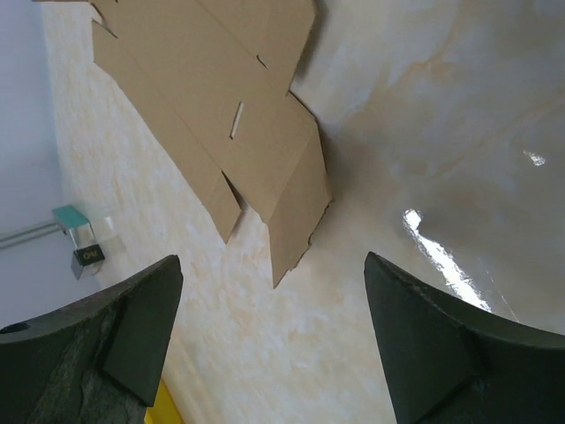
Operator: I need to know if the spot at pixel (402, 264) is closer than 30 centimeters to the camera.
Options: Yes | No
Robot: Yes
Operator: Is the camera more than 60 centimeters away from the spot at pixel (267, 220)?
Options: No | Yes
Robot: No
Operator: Depth difference? the spot at pixel (43, 82) vs. the spot at pixel (136, 162).
Options: 19.0 centimeters | 32.9 centimeters | 6.4 centimeters | 11.0 centimeters
Robot: 19.0 centimeters
Operator: Compute the depth of the spot at pixel (201, 367) in camera coordinates.
Options: 67.1 centimeters | 34.2 centimeters | 94.0 centimeters | 47.9 centimeters
Robot: 47.9 centimeters
Operator: Range to the spot at pixel (300, 179)?
Options: 70.2 centimeters | 134.1 centimeters | 19.3 centimeters | 36.8 centimeters
Robot: 19.3 centimeters
